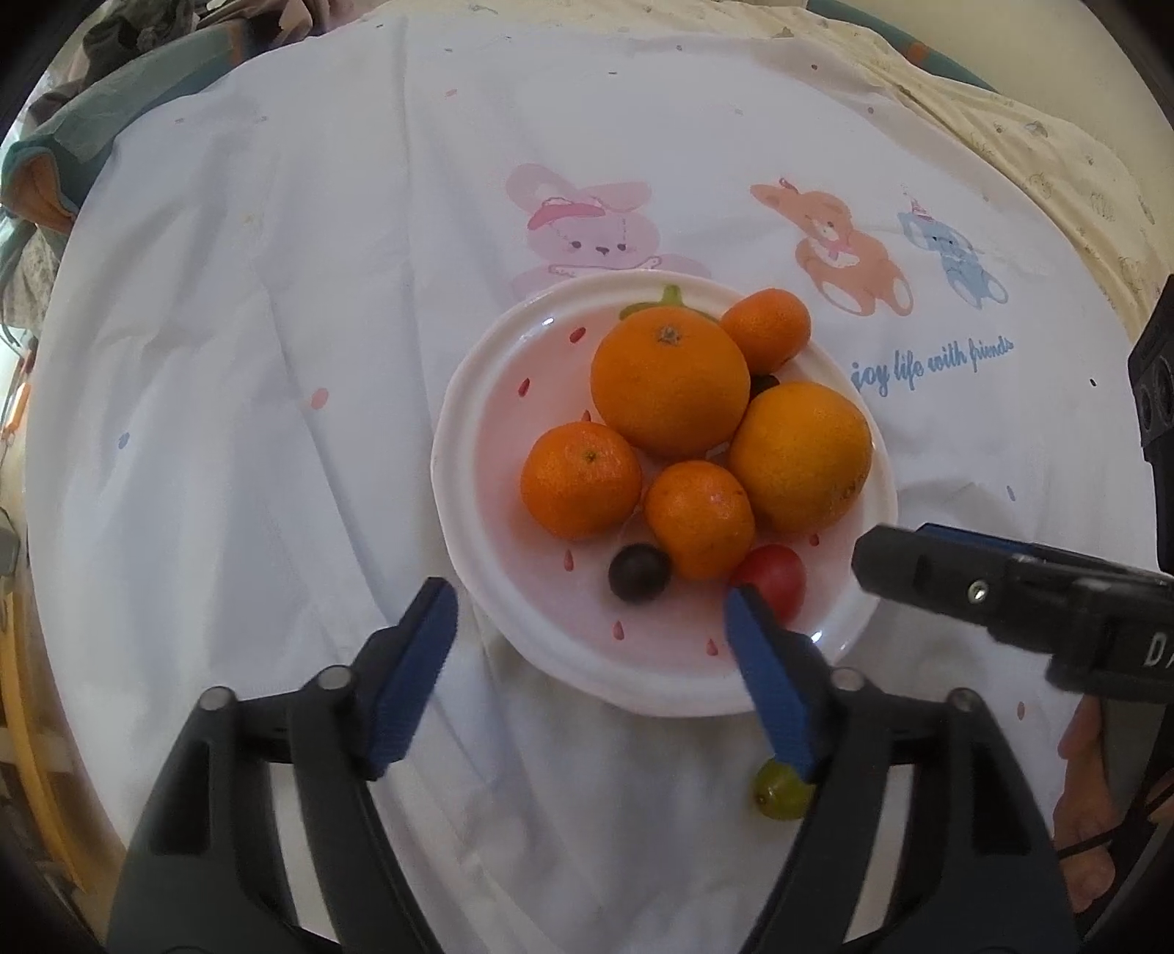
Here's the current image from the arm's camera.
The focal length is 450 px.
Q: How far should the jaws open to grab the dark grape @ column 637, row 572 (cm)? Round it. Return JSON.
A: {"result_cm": 2}
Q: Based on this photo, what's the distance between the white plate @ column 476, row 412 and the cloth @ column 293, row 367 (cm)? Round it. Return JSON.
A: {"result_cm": 10}
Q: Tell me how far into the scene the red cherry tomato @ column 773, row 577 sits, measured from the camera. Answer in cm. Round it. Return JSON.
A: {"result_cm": 15}
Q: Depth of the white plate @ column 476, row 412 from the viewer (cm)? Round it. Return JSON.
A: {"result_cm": 18}
